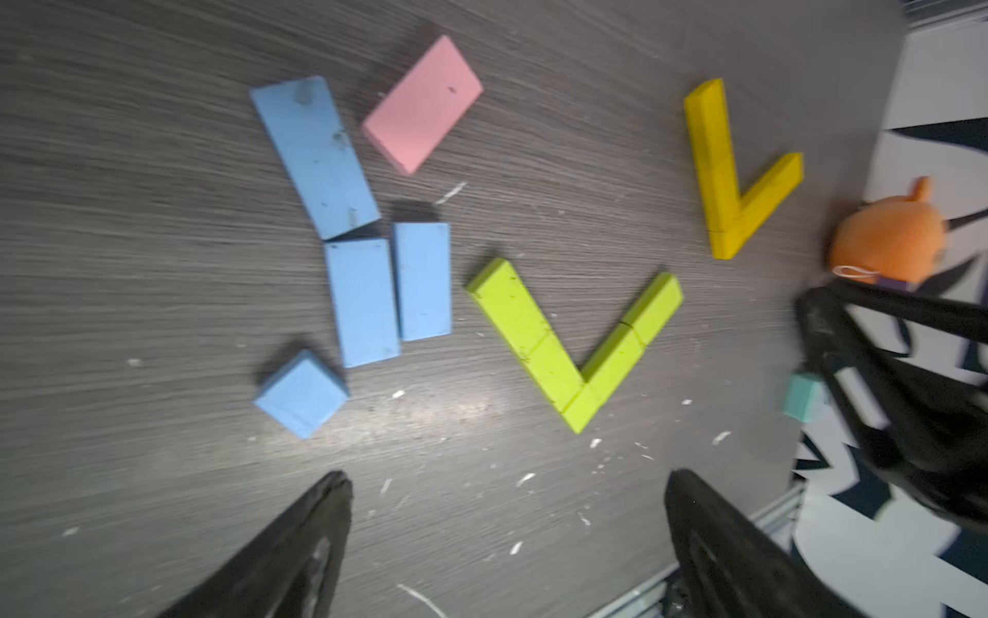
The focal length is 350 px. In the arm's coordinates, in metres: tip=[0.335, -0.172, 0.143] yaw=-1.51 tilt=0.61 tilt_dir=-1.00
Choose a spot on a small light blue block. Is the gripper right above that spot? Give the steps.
Small light blue block: pixel (358, 260)
Going straight down, the gripper lands at: (395, 360)
Gap right in the picture ≈ -0.016 m
Gap up in the picture ≈ 0.052 m
Picture right, in the arm's axes = (cos(yaw), sin(yaw)) = (cos(-1.51), sin(-1.51)) = (0.061, -0.998)
Picture up, in the arm's axes = (-sin(yaw), cos(yaw)) = (0.998, 0.061)
Move = gap right × picture right + gap up × picture up = -0.016 × (0.061, -0.998) + 0.052 × (0.998, 0.061) = (0.051, 0.019) m
New position = tip + move = (0.335, -0.172) + (0.051, 0.019) = (0.386, -0.153) m
Length of the move = √(0.051² + 0.019²) = 0.054 m
Lined up (within 0.02 m)? 0.054 ≥ 0.02, so no
